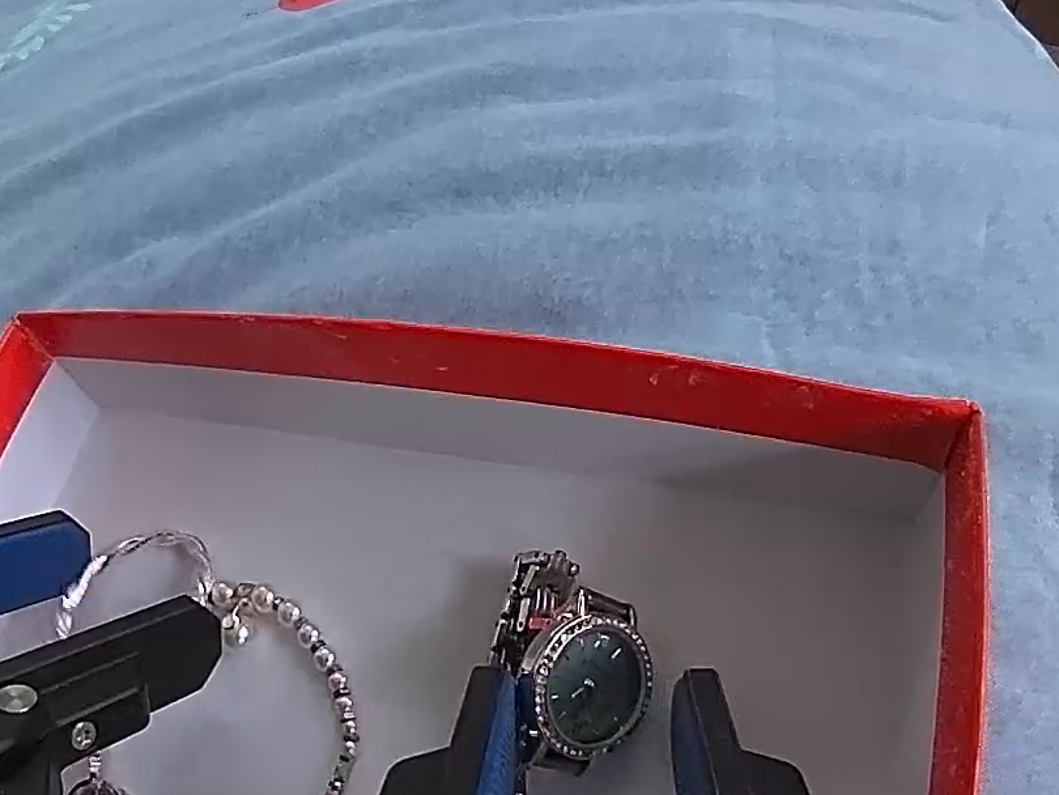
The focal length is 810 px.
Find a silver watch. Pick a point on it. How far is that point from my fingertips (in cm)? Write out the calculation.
Where the fingertips would meet: pixel (599, 706), depth: about 12.9 cm
Silver watch: pixel (577, 653), depth: about 12.5 cm
Ahead = object depth - fingertip depth = 12.5 - 12.9 = -0.4 cm
Right of the fingertips: about -0.4 cm
Down from the fingertips: about -1.0 cm
Straight-line distance = sqrt(ahead^2 + right^2 + down^2) = sqrt((-0.4)^2 + (-0.4)^2 + (-1.0)^2) = 1.1 cm
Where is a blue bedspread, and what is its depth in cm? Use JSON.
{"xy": [505, 9], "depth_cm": 26.3}
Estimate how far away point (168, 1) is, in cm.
31.4
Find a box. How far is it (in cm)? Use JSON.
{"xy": [795, 534], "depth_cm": 14.3}
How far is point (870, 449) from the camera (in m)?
0.128
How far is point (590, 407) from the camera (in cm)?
13.6
